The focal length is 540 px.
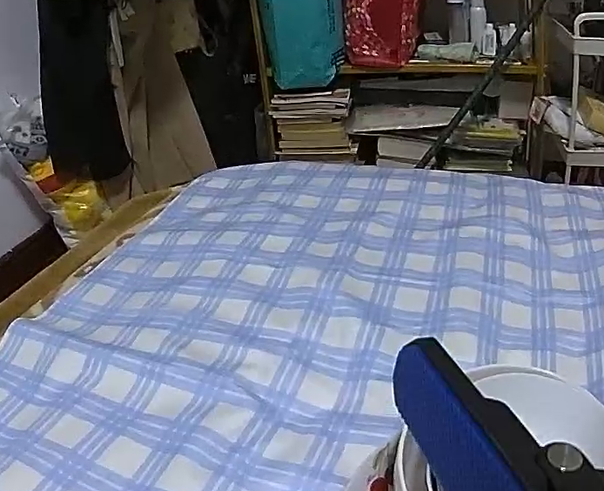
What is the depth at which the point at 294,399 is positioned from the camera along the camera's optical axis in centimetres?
38.3

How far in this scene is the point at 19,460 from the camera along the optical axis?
0.323 metres

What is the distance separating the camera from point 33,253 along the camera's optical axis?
4.379 ft

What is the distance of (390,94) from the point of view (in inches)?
50.82

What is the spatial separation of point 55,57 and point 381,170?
80.7 centimetres

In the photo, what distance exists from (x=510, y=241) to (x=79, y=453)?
0.441m

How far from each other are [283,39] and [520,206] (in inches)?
30.02

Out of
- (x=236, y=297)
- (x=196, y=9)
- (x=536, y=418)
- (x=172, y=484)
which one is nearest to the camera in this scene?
(x=536, y=418)

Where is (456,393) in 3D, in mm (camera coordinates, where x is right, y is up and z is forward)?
(29, -27, 93)

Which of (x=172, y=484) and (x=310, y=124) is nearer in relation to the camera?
(x=172, y=484)

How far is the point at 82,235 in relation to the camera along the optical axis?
50.42 inches

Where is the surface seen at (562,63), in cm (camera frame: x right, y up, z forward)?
(64.0, 39.6, 111.6)

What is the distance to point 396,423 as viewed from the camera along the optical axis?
0.361 meters

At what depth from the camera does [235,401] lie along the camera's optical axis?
1.251 feet

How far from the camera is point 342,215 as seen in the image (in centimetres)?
60.9

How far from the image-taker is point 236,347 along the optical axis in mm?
431

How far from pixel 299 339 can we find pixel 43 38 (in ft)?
3.333

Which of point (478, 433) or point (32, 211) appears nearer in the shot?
point (478, 433)

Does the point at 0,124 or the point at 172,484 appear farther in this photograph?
the point at 0,124

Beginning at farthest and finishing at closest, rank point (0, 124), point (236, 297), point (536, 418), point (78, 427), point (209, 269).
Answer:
point (0, 124), point (209, 269), point (236, 297), point (78, 427), point (536, 418)

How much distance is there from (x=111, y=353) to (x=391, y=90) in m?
1.050

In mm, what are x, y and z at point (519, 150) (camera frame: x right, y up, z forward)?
(553, 217, 1256)

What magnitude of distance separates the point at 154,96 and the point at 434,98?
2.259 feet
